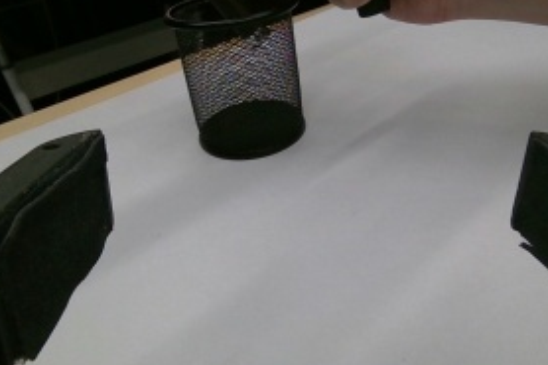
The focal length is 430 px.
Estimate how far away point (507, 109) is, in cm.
32.6
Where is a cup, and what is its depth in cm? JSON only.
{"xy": [237, 52], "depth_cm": 26.9}
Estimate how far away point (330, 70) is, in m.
0.434
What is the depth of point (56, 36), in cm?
205.2
